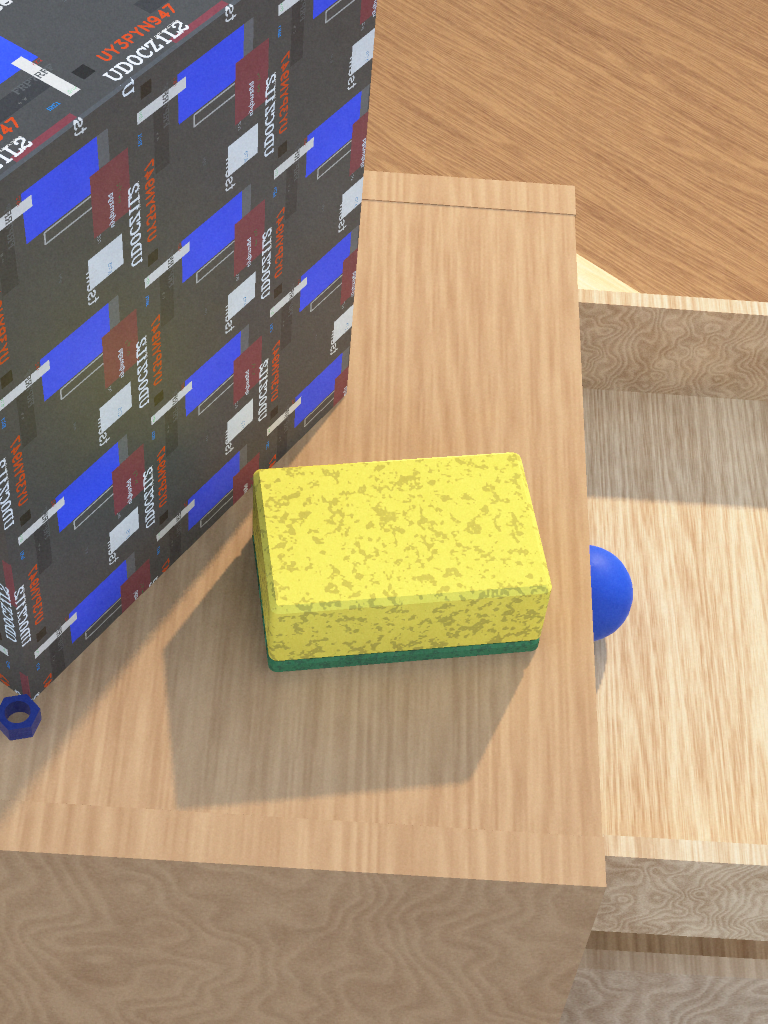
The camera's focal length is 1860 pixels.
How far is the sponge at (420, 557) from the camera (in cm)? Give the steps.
Actual span ≈ 9.8 cm
Endpoints: (256, 571), (542, 548)
Apparent span = √((542 - 256)² + (571 - 548)²) = 287 px
Distance from the camera = focal length · actual span / apparent span = 1860 · 9.8 / 287 = 63.5 cm
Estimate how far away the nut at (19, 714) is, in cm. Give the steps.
Actual span ≈ 1.4 cm
Endpoints: (16, 696), (23, 738)
Apparent span = √((23 - 16)² + (738 - 696)²) = 43 px
Distance from the camera = focal length · actual span / apparent span = 1860 · 1.4 / 43 = 60.6 cm
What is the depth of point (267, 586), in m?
0.61
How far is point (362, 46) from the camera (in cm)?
58.0
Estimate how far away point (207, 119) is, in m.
0.52
